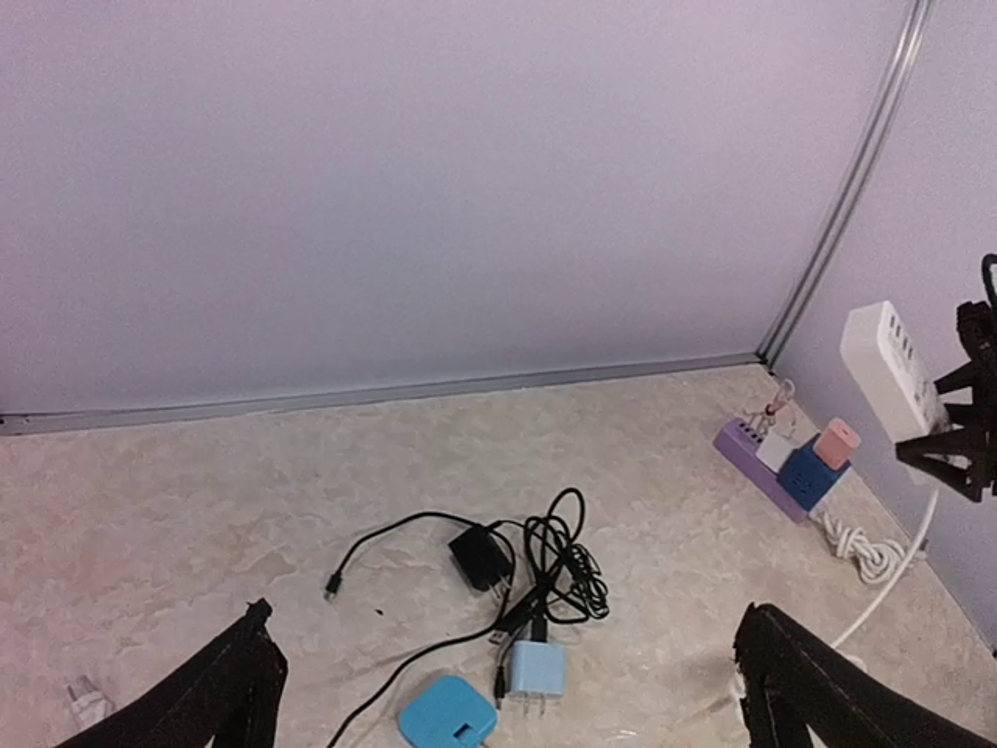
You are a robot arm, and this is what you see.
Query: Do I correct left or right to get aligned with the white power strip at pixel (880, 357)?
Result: Right.
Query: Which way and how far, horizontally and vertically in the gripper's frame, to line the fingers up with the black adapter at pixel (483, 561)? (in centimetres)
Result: Left 1.4 centimeters / down 25.3 centimeters.
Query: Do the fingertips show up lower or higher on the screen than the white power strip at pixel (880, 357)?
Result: Lower.
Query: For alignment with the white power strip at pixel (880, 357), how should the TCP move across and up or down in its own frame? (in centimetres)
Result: Right 23.0 centimeters / down 2.6 centimeters.
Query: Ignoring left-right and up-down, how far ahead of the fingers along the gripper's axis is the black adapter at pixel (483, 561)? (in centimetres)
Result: 27.3 centimeters.
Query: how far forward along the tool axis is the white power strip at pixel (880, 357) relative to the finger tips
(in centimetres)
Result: 19.1 centimeters.
